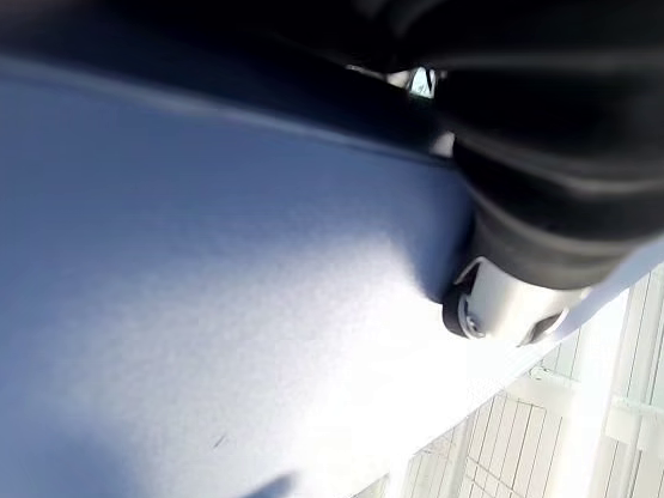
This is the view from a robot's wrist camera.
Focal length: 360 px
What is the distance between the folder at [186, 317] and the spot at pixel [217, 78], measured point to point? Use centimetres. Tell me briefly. Around 5 cm, point to point.
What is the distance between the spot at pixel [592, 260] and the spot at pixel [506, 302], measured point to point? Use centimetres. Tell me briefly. Around 2 cm, point to point.
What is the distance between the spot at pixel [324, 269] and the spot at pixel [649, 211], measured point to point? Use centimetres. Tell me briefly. Around 6 cm, point to point.
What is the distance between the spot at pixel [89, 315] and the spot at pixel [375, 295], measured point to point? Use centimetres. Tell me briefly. Around 6 cm, point to point.
